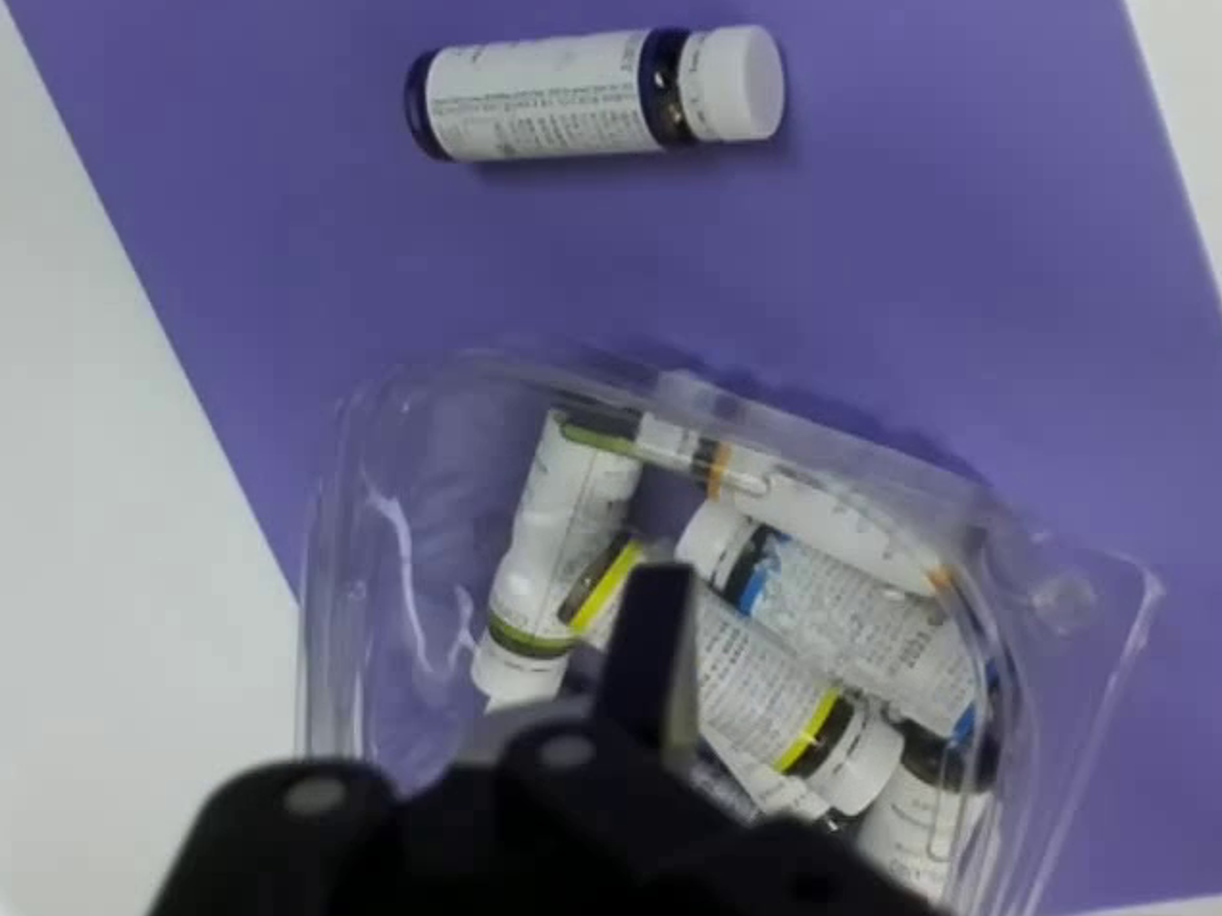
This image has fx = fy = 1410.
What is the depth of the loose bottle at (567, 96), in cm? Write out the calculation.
Real span ≈ 8.2 cm
Edge pixels: (406, 107), (788, 83)
Apparent span = √((788 − 406)² + (107 − 83)²) = 383 px
Distance from the camera = focal length × real span ÷ apparent span = 1410 × 8.2 ÷ 383 = 30.2 cm
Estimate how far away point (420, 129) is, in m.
0.299
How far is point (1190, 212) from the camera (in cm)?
27.2
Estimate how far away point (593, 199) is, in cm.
31.6
